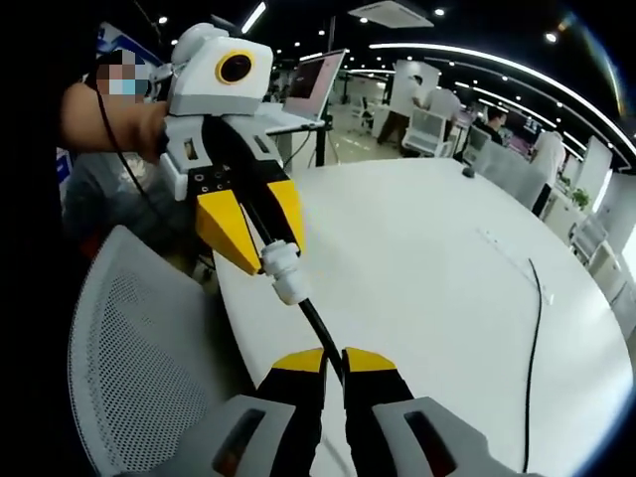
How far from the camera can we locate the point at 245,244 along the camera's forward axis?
0.349ft

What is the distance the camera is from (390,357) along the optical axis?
22.5 cm

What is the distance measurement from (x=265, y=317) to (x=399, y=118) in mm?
3774

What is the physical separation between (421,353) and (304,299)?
0.212 meters

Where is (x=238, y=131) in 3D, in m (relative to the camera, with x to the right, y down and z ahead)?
(-0.067, -0.088, 0.134)

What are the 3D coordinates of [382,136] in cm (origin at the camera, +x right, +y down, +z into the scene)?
(102.5, -203.3, 343.4)

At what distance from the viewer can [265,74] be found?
0.412 feet

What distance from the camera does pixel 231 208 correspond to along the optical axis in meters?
0.109

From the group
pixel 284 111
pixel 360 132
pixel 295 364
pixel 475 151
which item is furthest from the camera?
pixel 360 132

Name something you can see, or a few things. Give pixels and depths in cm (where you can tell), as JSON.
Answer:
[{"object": "mesh chair", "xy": [130, 359]}, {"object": "cable", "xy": [313, 318]}, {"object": "gland", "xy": [283, 273], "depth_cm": 10.6}]

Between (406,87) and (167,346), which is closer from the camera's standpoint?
(167,346)

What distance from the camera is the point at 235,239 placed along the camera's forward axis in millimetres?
104

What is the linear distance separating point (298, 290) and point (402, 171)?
27.76 inches

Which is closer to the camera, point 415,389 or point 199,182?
point 199,182

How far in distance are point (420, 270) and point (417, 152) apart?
247.9 centimetres

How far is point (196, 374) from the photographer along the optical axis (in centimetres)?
17.0

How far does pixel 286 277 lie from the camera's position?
0.106 m

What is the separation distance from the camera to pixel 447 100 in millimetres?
1811
